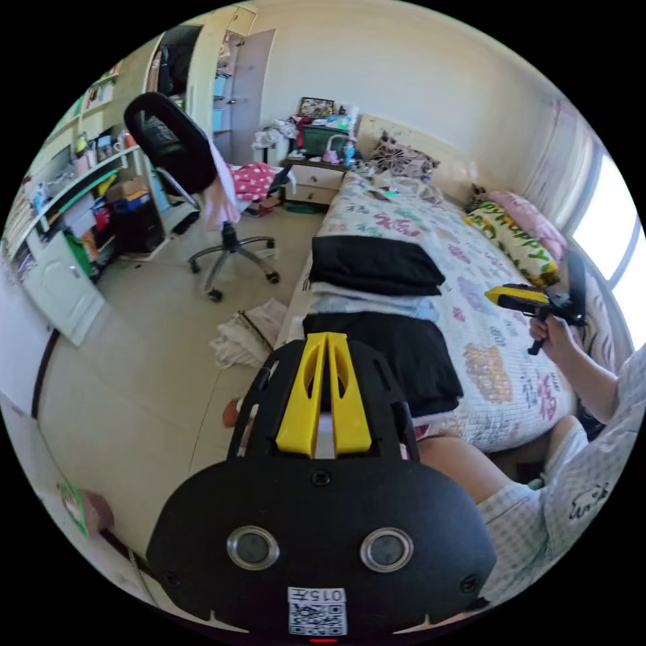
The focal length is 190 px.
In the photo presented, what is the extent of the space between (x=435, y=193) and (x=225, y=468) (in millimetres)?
2234

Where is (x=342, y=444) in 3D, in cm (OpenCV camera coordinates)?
(0.6, 4.1, 6.1)

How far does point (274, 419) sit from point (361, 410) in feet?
0.116

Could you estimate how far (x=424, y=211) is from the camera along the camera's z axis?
4.131ft

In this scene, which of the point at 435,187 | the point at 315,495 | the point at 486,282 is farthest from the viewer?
the point at 435,187

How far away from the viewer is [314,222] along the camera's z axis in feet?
6.175

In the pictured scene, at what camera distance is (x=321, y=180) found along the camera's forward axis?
64.19 inches

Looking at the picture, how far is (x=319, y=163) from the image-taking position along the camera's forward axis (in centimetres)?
155.6

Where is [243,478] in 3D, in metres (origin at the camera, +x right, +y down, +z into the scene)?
(-0.025, 0.045, 0.044)

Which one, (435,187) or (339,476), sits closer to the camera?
(339,476)

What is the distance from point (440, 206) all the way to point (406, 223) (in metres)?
0.832

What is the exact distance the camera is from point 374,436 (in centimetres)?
6.4

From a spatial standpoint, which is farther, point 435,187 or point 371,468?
point 435,187

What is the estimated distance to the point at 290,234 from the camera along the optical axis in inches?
68.19

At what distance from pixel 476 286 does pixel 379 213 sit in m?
0.766

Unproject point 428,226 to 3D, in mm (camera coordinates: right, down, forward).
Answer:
(735, -737, 1115)

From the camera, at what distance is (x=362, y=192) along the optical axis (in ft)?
4.150

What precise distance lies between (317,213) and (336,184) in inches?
16.95

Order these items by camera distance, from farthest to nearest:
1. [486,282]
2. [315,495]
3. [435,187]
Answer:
1. [435,187]
2. [486,282]
3. [315,495]

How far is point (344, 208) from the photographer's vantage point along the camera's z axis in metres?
1.091

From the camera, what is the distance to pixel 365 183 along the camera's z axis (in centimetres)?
140.4

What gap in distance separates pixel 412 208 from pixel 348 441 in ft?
5.650
